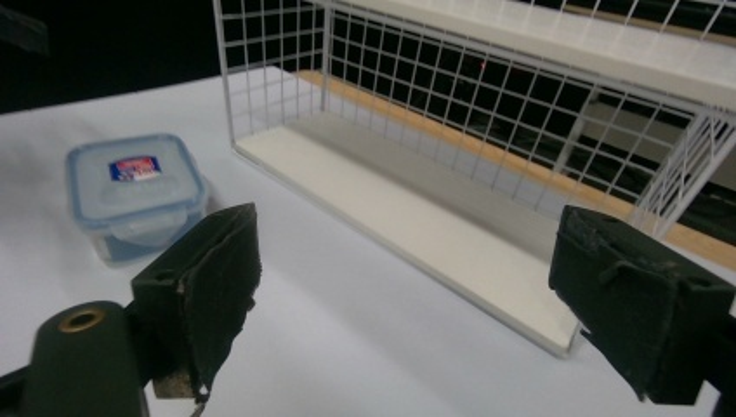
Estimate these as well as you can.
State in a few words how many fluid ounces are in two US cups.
16 fluid ounces
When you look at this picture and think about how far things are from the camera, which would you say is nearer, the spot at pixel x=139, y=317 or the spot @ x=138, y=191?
The spot at pixel x=139, y=317
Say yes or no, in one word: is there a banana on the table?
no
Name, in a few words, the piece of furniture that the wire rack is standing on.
a white table
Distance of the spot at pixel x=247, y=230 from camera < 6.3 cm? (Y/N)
N
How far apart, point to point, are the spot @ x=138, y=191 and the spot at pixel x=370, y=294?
19.9 cm
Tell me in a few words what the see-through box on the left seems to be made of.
clear plastic
